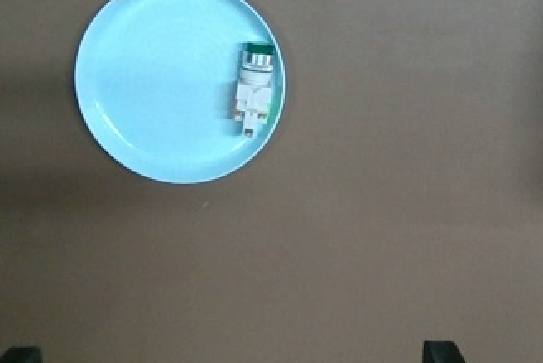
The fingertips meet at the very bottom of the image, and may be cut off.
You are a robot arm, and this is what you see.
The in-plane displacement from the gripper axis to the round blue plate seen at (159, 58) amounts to 9.5 centimetres to the left and 7.7 centimetres up.
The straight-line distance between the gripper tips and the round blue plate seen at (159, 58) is 43.6 centimetres.
